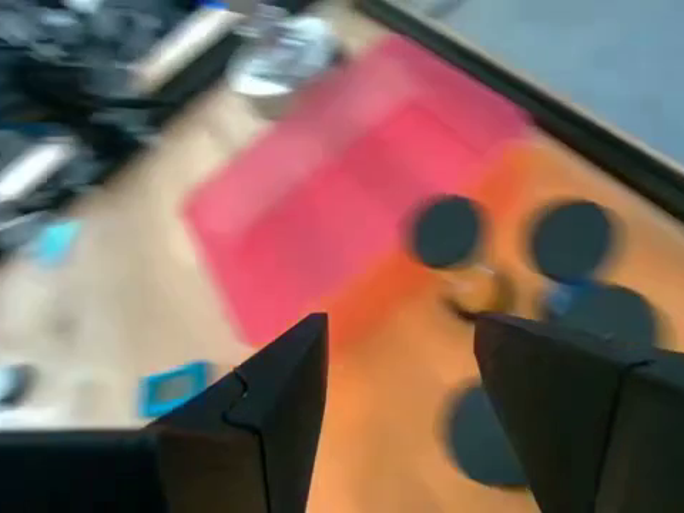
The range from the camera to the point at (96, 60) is 58 cm.
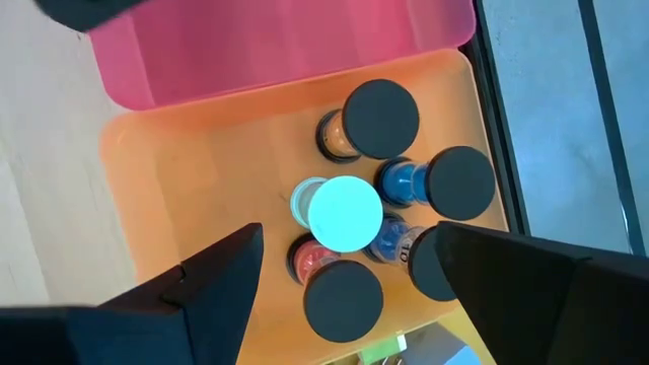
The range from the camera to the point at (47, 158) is 24 cm.
